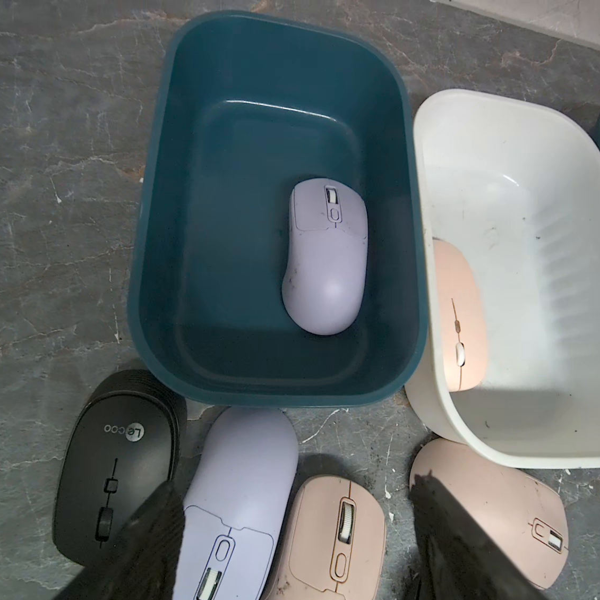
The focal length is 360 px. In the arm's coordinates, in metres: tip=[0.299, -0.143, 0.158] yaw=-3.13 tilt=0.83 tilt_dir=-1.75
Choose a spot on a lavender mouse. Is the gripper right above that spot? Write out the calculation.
Lavender mouse: pixel (231, 497)
Going straight down, the gripper lands at: (258, 472)
Error right in the picture ≈ -0.015 m
Error up in the picture ≈ -0.011 m
Picture right, in the arm's axes = (cos(yaw), sin(yaw)) = (cos(-3.13), sin(-3.13)) = (-1.000, -0.012)
Picture up, in the arm's axes = (-sin(yaw), cos(yaw)) = (0.012, -1.000)
Move = error right × picture right + error up × picture up = -0.015 × (-1.000, -0.012) + (-0.011) × (0.012, -1.000) = (0.015, 0.011) m
Target = tip + move = (0.299, -0.143) + (0.015, 0.011) = (0.314, -0.132) m
Distance to move = √(0.015² + 0.011²) = 0.019 m
Lined up (within 0.02 m)? 0.019 < 0.02, so yes
